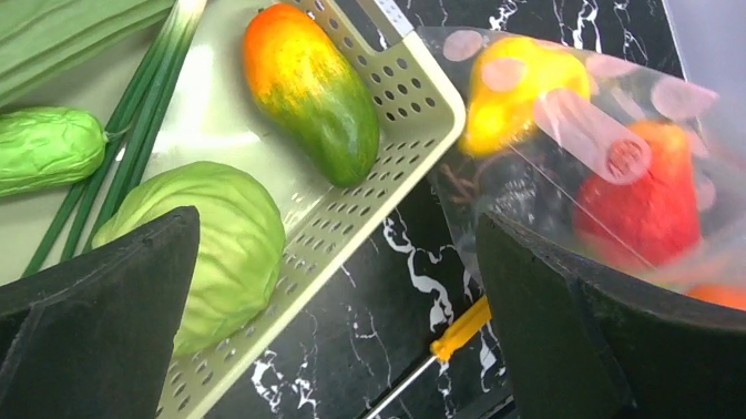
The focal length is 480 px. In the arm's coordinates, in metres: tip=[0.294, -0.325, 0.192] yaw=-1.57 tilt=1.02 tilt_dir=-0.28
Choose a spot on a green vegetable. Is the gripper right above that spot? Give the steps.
Green vegetable: at (29, 149)
Going straight down, the gripper lands at: (262, 215)
Offset right in the picture ≈ -0.103 m
Offset up in the picture ≈ 0.031 m
Picture right, in the arm's axes = (cos(yaw), sin(yaw)) = (cos(-1.57), sin(-1.57)) = (0.001, -1.000)
Picture up, in the arm's axes = (-sin(yaw), cos(yaw)) = (1.000, 0.001)
Move = offset right × picture right + offset up × picture up = -0.103 × (0.001, -1.000) + 0.031 × (1.000, 0.001) = (0.031, 0.103) m
Target = tip + move = (0.294, -0.325) + (0.031, 0.103) = (0.325, -0.222) m
Distance to move = √(0.031² + 0.103²) = 0.108 m
Lined up (within 0.02 m)? 0.108 ≥ 0.02, so no
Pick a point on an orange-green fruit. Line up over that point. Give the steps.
Orange-green fruit: at (310, 93)
Going straight down, the gripper lands at: (262, 215)
Offset right in the picture ≈ 0.037 m
Offset up in the picture ≈ 0.071 m
Picture right, in the arm's axes = (cos(yaw), sin(yaw)) = (cos(-1.57), sin(-1.57)) = (0.001, -1.000)
Picture up, in the arm's axes = (-sin(yaw), cos(yaw)) = (1.000, 0.001)
Move = offset right × picture right + offset up × picture up = 0.037 × (0.001, -1.000) + 0.071 × (1.000, 0.001) = (0.071, -0.037) m
Target = tip + move = (0.294, -0.325) + (0.071, -0.037) = (0.365, -0.362) m
Distance to move = √(0.071² + (-0.037)²) = 0.080 m
Lined up already (within 0.02 m)? 0.080 ≥ 0.02, so no
